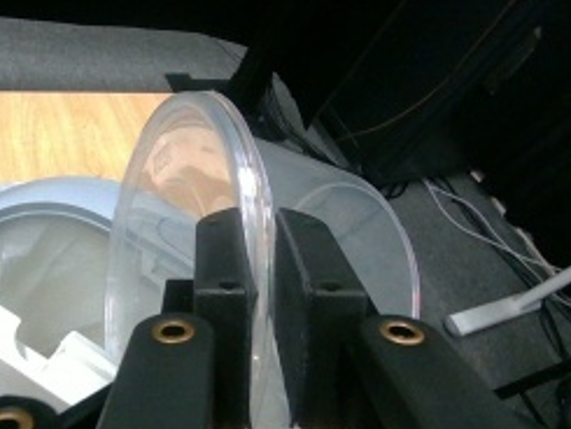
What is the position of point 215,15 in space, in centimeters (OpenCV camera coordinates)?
(-23.7, -66.1, 168.2)

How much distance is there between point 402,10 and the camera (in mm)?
1458

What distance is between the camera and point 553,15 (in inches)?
56.86

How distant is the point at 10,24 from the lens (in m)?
1.485

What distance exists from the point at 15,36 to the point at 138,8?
391mm

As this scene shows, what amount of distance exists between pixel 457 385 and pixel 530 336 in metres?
1.974

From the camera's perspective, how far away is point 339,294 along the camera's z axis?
77 millimetres

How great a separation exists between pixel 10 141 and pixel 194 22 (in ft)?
4.129

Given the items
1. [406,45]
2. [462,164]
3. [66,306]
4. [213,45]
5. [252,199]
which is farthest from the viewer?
[462,164]

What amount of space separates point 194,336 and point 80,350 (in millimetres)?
15

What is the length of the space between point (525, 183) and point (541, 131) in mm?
208

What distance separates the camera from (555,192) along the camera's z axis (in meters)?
2.052

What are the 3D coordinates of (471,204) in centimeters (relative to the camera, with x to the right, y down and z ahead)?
(73.2, -4.0, 217.3)

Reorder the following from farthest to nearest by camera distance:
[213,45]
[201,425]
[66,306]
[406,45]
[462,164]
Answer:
[462,164], [213,45], [406,45], [66,306], [201,425]

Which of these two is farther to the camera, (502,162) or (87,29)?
(502,162)

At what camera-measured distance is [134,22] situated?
1.558 metres

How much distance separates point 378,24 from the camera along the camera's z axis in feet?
4.806

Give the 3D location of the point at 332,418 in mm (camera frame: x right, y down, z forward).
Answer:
(7, 32, 81)

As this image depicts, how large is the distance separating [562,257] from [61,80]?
1.899 meters

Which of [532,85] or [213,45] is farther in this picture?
[213,45]

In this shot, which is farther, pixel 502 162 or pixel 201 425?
pixel 502 162

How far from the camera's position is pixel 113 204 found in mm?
243

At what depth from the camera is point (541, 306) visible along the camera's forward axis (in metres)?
1.932
